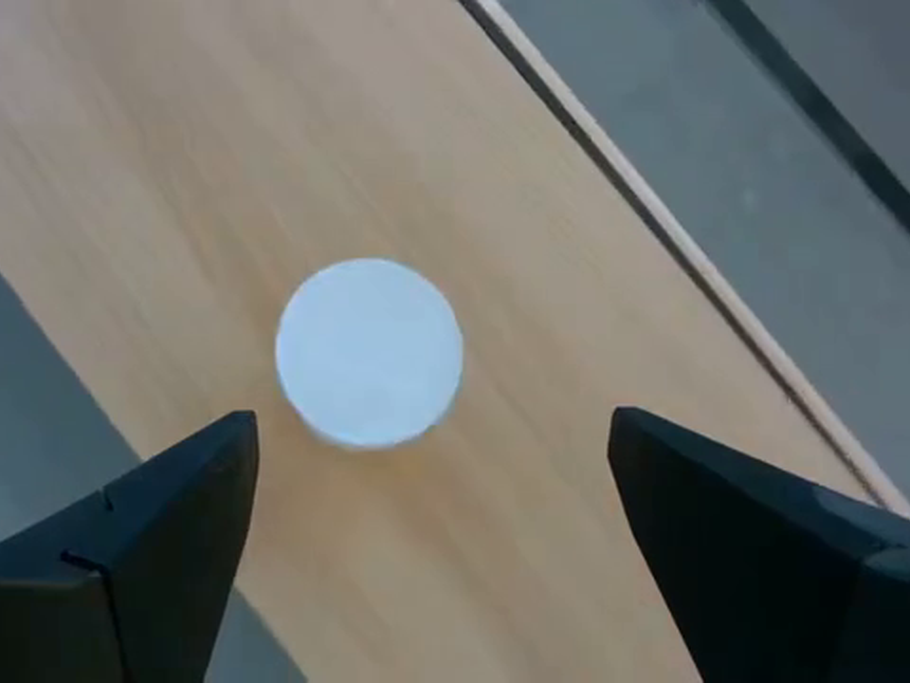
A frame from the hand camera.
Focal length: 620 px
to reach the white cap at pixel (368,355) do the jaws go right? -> no
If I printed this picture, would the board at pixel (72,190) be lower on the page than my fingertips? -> no
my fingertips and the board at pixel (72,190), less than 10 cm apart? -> no
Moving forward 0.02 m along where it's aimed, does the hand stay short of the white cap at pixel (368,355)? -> yes
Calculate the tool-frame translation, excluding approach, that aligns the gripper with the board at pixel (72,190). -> 11.8 cm to the left, 2.9 cm up
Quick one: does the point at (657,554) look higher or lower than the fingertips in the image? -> lower
